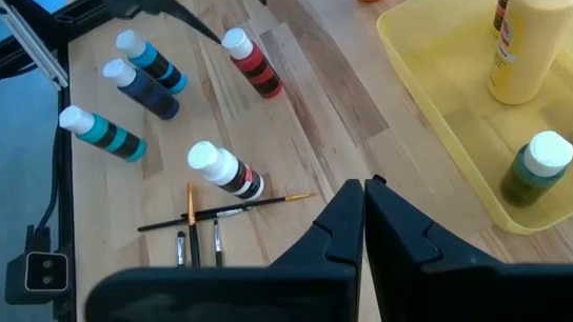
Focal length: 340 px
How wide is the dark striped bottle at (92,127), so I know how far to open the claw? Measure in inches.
1.2 in
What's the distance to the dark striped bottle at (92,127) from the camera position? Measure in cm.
38.6 cm
